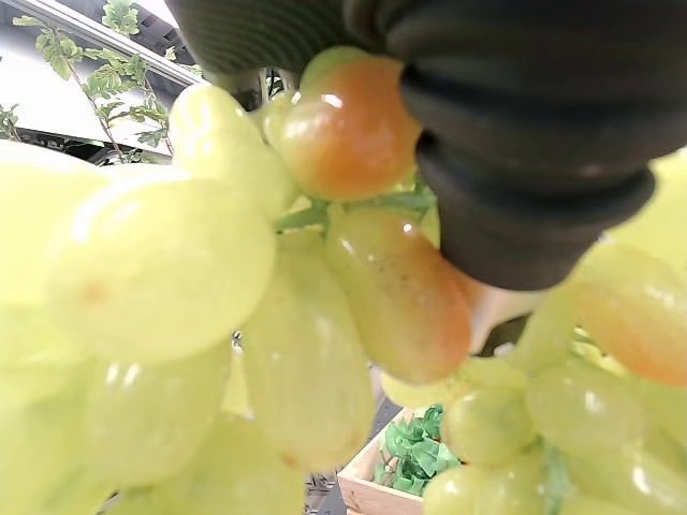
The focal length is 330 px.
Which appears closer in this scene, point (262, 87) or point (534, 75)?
point (534, 75)

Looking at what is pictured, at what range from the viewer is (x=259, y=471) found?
7.4 cm

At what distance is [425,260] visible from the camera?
2.97 inches

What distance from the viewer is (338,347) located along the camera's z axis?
7.5 cm

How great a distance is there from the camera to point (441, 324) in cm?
7.3

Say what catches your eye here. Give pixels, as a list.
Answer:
- green grapes (161, 268)

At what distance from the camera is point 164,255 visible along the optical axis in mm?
61

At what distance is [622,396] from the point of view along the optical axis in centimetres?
7.9

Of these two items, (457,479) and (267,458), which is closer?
(267,458)

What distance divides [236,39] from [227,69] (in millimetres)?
13

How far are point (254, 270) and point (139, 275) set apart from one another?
0.02 m

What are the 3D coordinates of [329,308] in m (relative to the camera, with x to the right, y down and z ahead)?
(-0.005, 0.007, 0.076)

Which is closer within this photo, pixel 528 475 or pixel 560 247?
pixel 560 247

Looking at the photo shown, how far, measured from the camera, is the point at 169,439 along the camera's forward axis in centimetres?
6.9

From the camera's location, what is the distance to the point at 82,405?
0.07 m

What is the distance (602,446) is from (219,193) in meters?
0.10

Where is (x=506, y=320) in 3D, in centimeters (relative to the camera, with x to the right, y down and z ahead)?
(3.7, 1.1, 8.1)

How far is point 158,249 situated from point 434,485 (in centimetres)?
11.7
